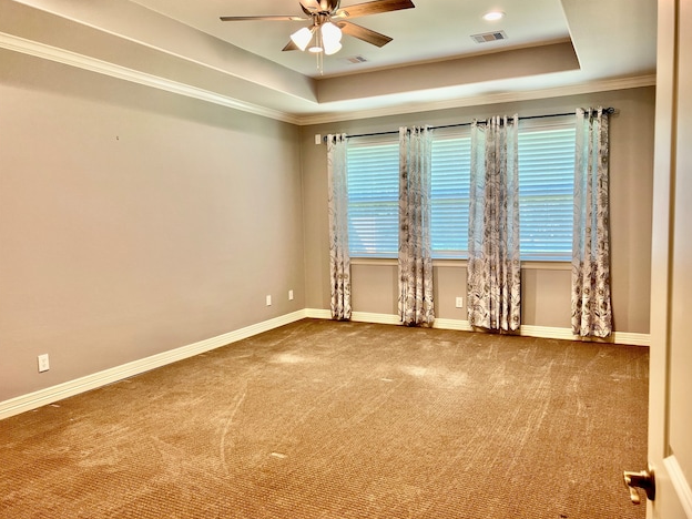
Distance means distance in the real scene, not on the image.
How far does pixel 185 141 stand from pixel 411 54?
2334 millimetres

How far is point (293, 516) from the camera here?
232 centimetres

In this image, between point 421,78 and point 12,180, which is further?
point 421,78

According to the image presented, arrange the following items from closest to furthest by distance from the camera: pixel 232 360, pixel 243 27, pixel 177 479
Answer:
1. pixel 177 479
2. pixel 243 27
3. pixel 232 360

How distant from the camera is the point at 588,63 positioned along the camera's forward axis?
4393 mm

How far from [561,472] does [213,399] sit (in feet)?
7.89

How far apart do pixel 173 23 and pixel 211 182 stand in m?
1.72

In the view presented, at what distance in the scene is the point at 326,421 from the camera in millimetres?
3382

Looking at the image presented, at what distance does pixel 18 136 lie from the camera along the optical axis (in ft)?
11.8

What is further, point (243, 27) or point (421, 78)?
point (421, 78)

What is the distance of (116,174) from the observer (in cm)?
430

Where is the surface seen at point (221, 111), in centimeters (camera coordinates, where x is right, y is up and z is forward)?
(-130, 154, 538)

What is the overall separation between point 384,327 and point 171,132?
320cm

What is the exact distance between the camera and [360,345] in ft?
17.6

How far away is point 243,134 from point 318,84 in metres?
1.02

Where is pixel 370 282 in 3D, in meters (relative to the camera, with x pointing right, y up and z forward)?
(0.31, -0.29, 6.49)

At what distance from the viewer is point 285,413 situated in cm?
355

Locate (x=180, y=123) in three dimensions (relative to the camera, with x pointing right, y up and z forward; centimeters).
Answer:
(-158, 129, 491)

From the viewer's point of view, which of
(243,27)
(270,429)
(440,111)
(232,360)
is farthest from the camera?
(440,111)

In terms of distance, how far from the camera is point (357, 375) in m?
4.36

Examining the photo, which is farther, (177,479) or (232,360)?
(232,360)

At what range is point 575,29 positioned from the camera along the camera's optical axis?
3528 millimetres

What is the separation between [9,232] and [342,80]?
3.57m
